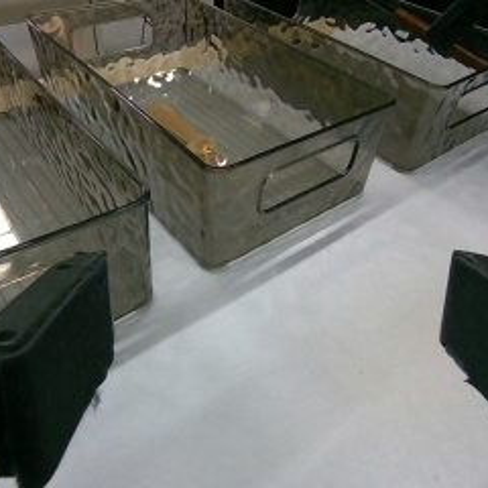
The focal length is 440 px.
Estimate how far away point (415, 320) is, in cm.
25.7
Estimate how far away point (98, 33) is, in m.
0.40
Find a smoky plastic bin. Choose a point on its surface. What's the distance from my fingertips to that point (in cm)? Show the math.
Where the fingertips would meet: pixel (281, 273), depth: about 11.4 cm
Smoky plastic bin: pixel (173, 78), depth: about 45.8 cm
Forward = object depth - fingertip depth = 45.8 - 11.4 = 34.4 cm
Right of the fingertips: about -8.3 cm
Down from the fingertips: about -18.1 cm
Straight-line distance = sqrt(forward^2 + right^2 + down^2) = sqrt(34.4^2 + (-8.3)^2 + (-18.1)^2) = 39.7 cm
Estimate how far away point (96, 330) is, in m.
0.09
